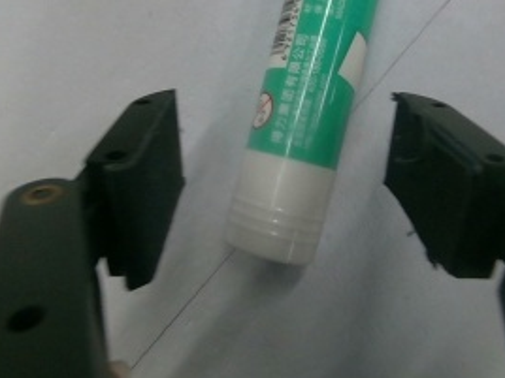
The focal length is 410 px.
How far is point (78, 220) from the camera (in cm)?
6.6
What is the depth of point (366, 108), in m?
0.12
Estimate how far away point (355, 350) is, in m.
0.12
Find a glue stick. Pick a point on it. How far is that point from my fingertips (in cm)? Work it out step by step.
Where the fingertips would meet: at (276, 144), depth ≈ 10.8 cm
Glue stick: at (309, 96), depth ≈ 10.0 cm
Ahead = object depth - fingertip depth = 10.0 - 10.8 = -0.8 cm
Right of the fingertips ≈ 0.8 cm
Down from the fingertips ≈ -1.1 cm
Total distance = √(ahead² + right² + down²) = √((-0.8)² + 0.8² + (-1.1)²) = 1.6 cm
